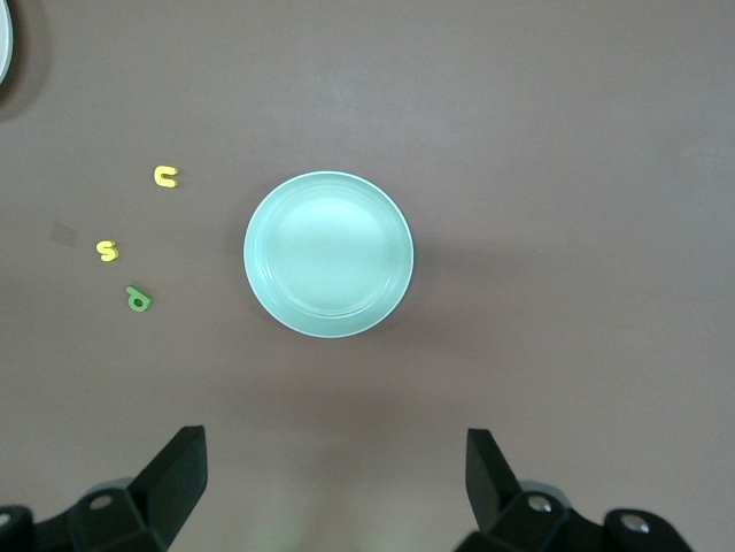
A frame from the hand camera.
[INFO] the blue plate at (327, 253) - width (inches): 7.8
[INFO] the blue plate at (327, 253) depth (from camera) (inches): 21.3
